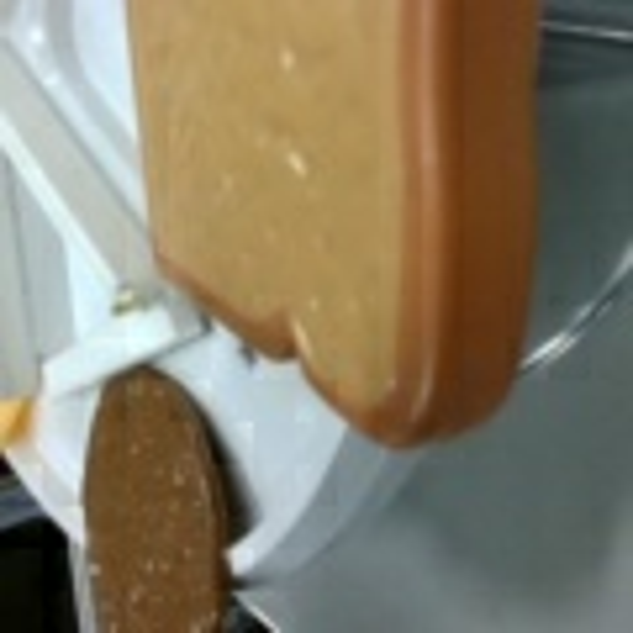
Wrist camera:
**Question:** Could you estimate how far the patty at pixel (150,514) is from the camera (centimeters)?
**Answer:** 17.8 centimeters

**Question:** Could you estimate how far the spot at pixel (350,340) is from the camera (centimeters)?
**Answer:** 8.4 centimeters

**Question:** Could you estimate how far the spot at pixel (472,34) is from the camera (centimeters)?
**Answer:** 6.6 centimeters

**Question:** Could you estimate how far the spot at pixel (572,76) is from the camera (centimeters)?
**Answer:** 17.2 centimeters

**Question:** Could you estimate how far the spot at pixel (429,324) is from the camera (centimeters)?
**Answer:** 7.4 centimeters

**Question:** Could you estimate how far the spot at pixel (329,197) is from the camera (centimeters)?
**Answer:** 8.3 centimeters

